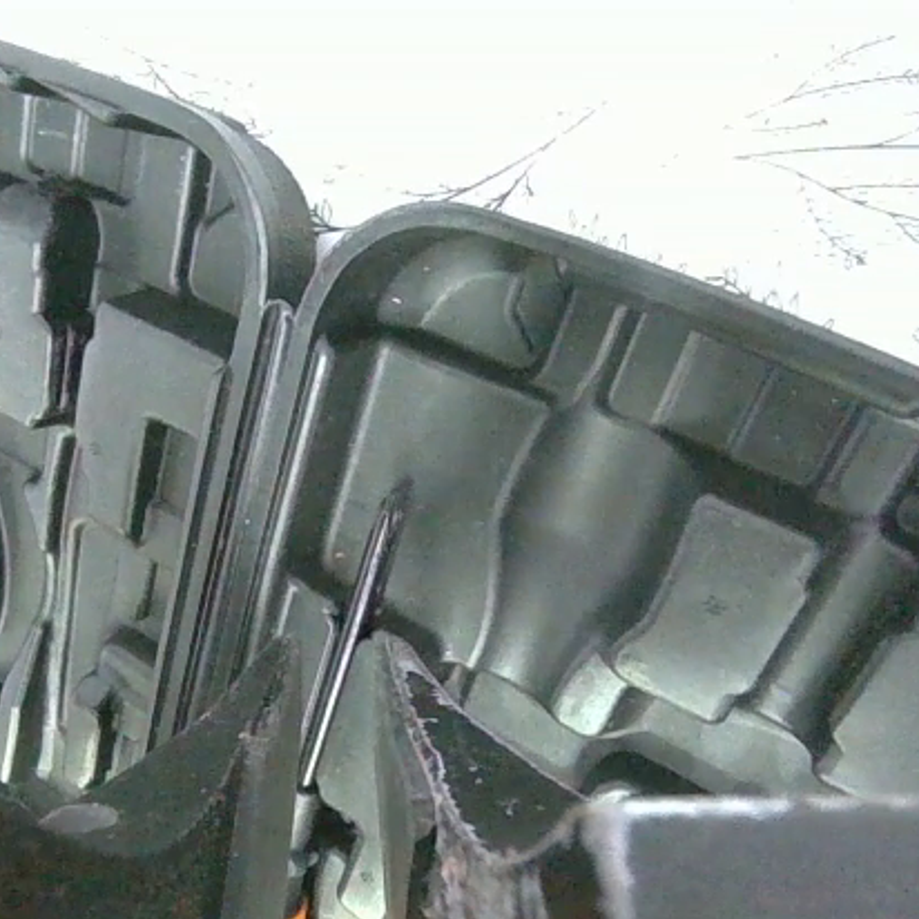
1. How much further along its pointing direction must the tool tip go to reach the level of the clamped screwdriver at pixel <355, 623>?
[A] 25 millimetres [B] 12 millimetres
[A] 25 millimetres
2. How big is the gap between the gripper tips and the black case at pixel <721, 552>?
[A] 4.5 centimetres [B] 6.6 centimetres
[B] 6.6 centimetres
